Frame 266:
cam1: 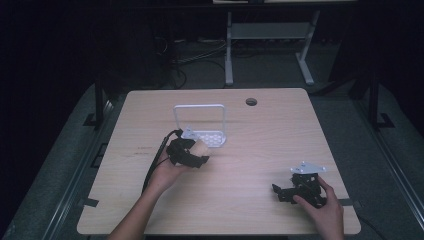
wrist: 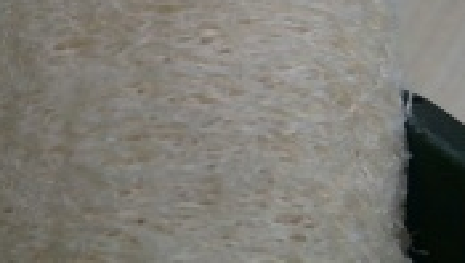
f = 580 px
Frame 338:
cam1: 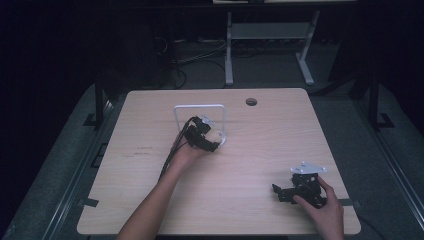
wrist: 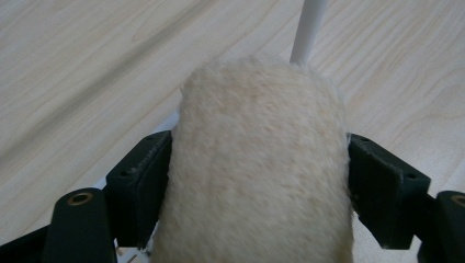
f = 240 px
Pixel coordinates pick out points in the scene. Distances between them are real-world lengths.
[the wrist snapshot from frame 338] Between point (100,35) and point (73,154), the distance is 3 in.
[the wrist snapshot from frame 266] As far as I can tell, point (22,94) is 3 in from the camera.
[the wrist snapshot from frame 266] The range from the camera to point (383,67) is 3 in.
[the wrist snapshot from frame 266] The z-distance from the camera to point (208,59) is 3 in.
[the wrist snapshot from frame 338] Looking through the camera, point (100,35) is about 6 in away.
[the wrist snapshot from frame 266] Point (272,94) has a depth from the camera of 3 in.
